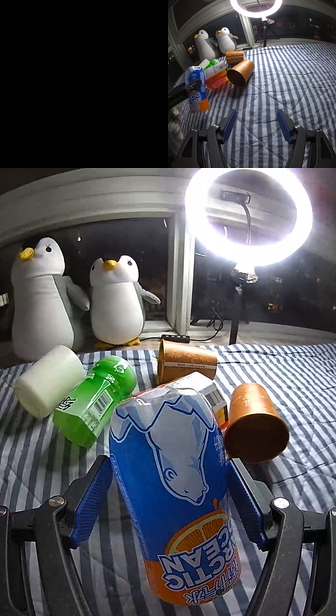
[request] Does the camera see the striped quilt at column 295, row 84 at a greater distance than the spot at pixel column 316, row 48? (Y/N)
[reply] N
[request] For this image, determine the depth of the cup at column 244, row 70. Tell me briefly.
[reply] About 9.4in.
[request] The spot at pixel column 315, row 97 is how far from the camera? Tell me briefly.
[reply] About 6.7in.
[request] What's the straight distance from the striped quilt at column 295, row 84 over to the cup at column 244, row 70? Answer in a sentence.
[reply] They're about 6.4in apart.
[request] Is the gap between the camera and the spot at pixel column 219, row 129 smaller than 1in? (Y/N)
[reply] N
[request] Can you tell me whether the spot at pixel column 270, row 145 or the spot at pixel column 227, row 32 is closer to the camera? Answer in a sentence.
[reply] The spot at pixel column 270, row 145 is closer to the camera.
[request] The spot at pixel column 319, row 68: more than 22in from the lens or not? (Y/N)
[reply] N
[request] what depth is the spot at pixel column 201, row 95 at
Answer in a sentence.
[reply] I'd estimate 6.9in.
